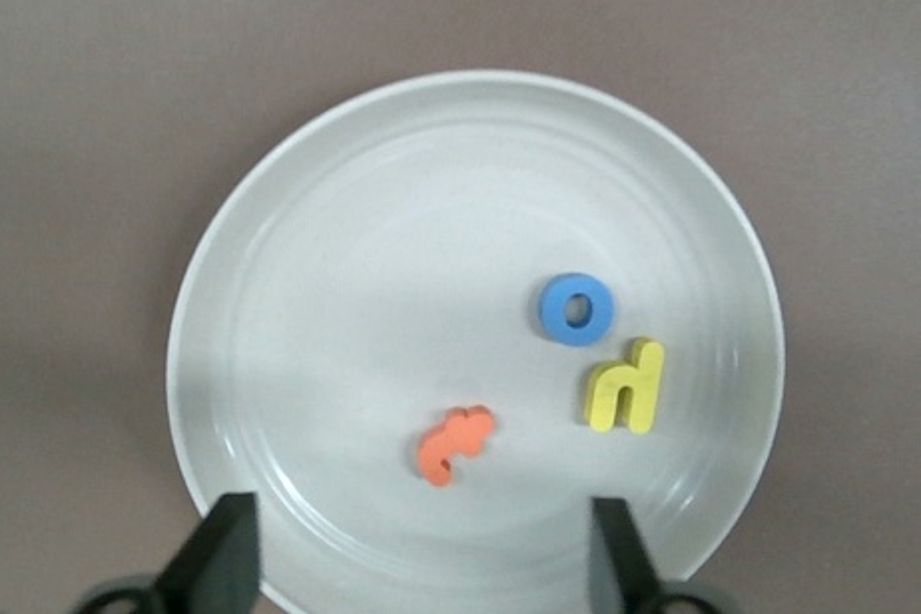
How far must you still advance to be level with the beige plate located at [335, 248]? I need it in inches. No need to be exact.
4 inches in the pointing direction.
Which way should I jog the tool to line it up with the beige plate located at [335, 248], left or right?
It's left for the beige plate located at [335, 248].
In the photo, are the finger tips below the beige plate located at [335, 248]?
Yes.
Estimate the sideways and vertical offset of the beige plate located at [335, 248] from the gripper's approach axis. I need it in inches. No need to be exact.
Move 1 inch left and 2 inches up.
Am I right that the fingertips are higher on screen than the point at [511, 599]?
Yes.
